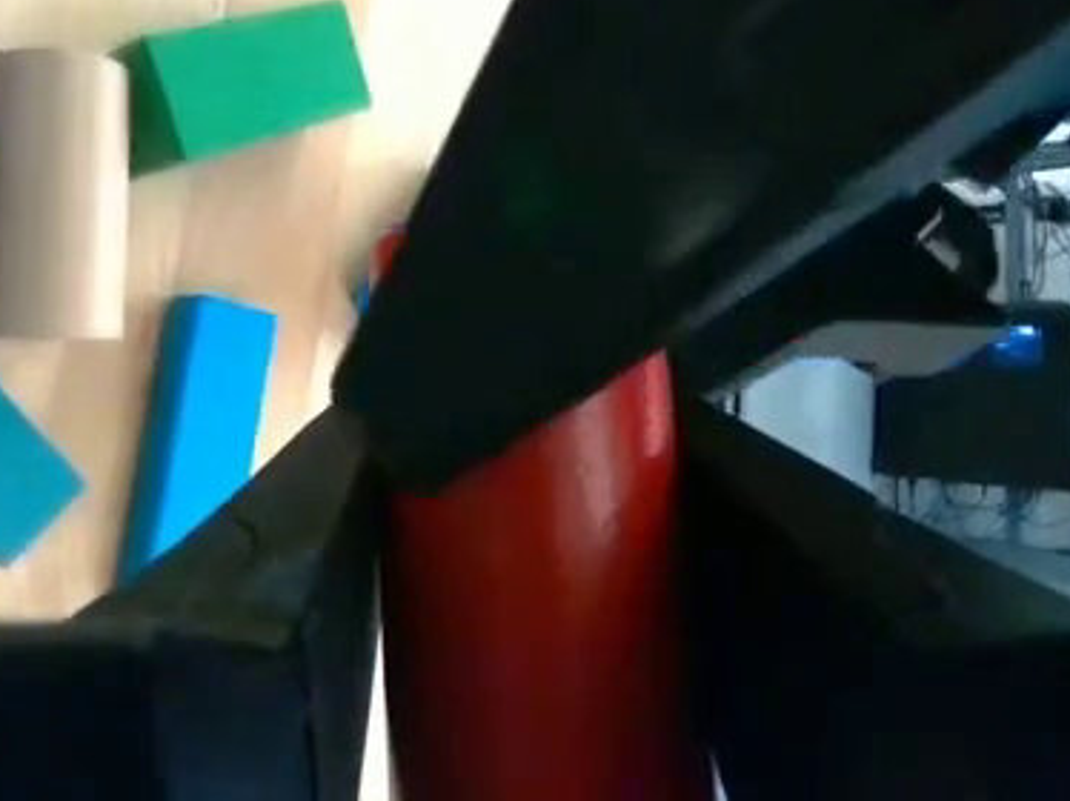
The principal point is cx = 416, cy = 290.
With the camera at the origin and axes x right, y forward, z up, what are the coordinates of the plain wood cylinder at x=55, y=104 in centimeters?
(-7.5, 19.5, 3.9)

